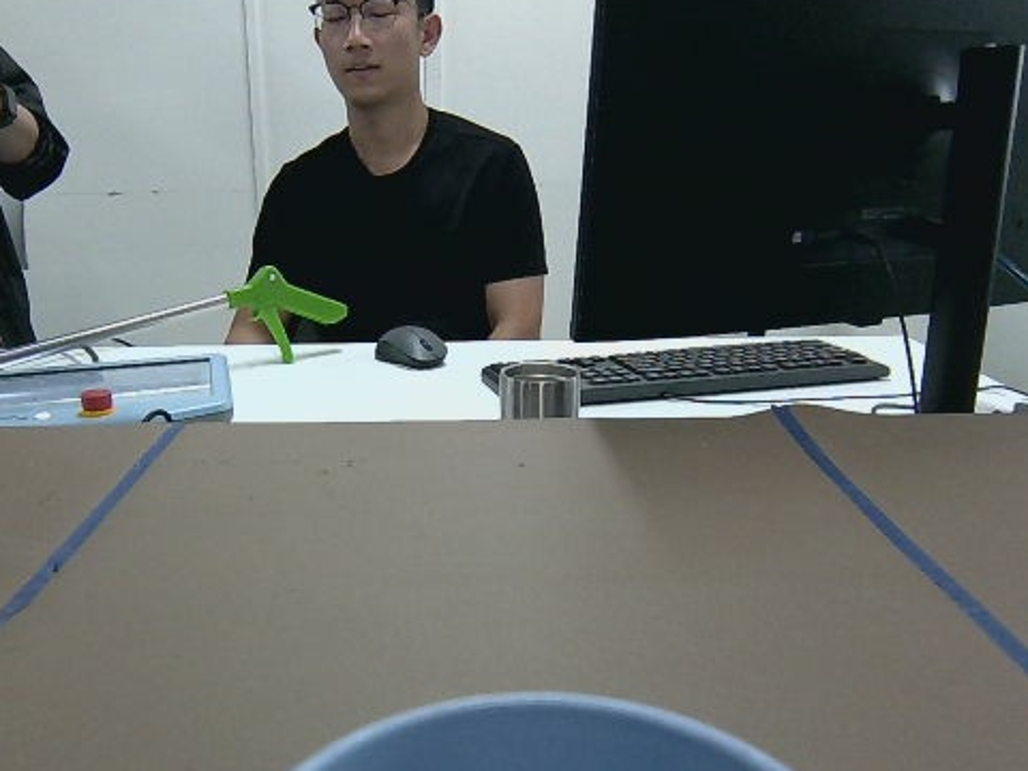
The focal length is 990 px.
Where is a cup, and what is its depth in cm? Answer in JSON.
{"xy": [534, 386], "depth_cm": 68.9}
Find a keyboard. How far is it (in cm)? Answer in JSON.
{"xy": [787, 360], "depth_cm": 114.3}
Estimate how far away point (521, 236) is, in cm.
154.2
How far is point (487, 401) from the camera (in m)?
1.07
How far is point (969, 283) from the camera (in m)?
0.70
